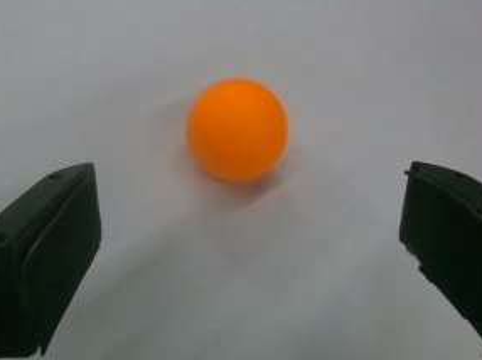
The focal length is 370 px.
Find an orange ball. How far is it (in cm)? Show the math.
Location: (236, 127)
Edges: (200, 166), (272, 93)
Size in pixels = sqrt((272 - 200)**2 + (166 - 93)**2) = 103 px
Physical size ~ 3.8 cm
Distance from the camera = focal length * physical size / size in pixels = 370 * 3.8 / 103 = 13.7 cm
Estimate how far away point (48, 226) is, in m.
0.072
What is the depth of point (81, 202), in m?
0.086
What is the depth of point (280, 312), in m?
0.128
